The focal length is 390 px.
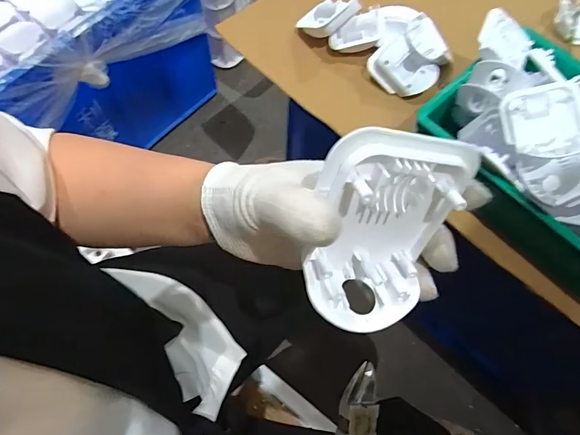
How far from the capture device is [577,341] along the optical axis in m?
0.651

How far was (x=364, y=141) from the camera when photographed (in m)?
0.180

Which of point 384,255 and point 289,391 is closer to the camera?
point 384,255

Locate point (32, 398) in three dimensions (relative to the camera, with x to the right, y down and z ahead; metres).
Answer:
(-0.135, 0.095, 0.203)

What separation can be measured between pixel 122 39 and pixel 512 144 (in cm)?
70.5

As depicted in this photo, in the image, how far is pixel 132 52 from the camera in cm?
81.6

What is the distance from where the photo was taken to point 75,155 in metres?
0.328

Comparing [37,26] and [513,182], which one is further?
[37,26]

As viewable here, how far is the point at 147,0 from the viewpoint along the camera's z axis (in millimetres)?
773

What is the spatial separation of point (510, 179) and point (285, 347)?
0.584 m

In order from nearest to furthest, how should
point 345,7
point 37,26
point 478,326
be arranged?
point 345,7 < point 478,326 < point 37,26

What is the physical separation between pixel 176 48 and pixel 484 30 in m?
0.670

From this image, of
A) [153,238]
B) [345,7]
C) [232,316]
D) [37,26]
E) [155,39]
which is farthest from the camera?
[37,26]

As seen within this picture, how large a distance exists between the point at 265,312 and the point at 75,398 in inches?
11.00

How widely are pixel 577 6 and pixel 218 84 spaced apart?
0.884 meters

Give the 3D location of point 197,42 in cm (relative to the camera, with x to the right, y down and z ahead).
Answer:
(-22.4, -42.4, 98.9)

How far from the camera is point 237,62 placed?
1191 millimetres

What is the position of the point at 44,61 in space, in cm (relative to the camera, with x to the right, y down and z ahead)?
(-41.9, -26.4, 69.6)

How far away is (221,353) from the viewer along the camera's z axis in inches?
17.20

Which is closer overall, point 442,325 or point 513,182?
point 513,182

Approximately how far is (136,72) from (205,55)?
7.75 inches

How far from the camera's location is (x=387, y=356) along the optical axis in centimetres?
86.1

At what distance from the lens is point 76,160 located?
1.058 ft
